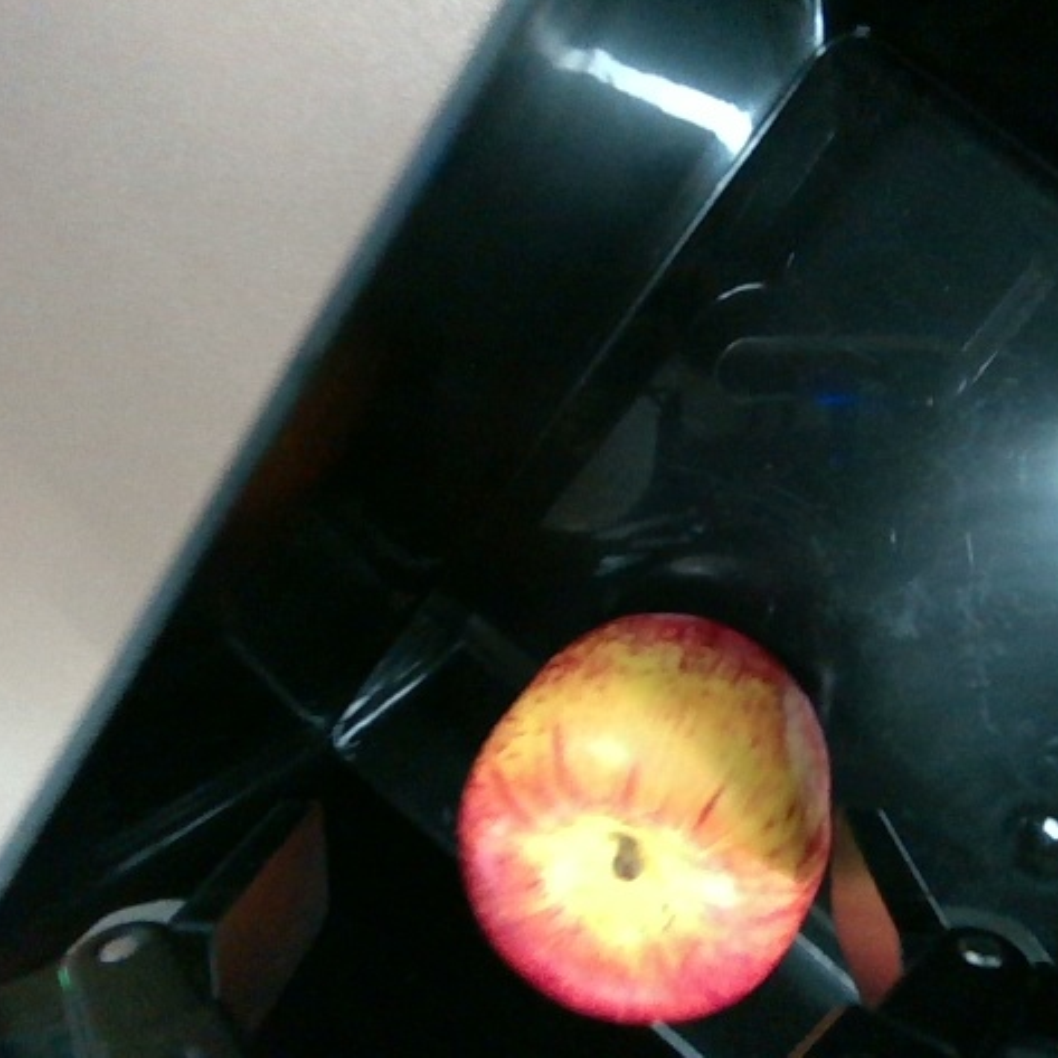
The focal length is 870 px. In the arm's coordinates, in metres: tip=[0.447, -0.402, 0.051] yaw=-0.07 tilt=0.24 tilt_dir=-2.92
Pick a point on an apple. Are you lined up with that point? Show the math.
Apple: pixel (643, 822)
Going straight down, the gripper lands at: (578, 858)
Offset right in the picture ≈ 0.017 m
Offset up in the picture ≈ 0.018 m
Picture right, in the arm's axes = (cos(yaw), sin(yaw)) = (cos(-0.07), sin(-0.07)) = (0.998, -0.070)
Picture up, in the arm's axes = (-sin(yaw), cos(yaw)) = (0.070, 0.998)
Move = offset right × picture right + offset up × picture up = 0.017 × (0.998, -0.070) + 0.018 × (0.070, 0.998) = (0.018, 0.017) m
Target = tip + move = (0.447, -0.402) + (0.018, 0.017) = (0.465, -0.385) m
Distance to move = √(0.018² + 0.017²) = 0.025 m
Lined up (within 0.02 m)? 0.025 ≥ 0.02, so no
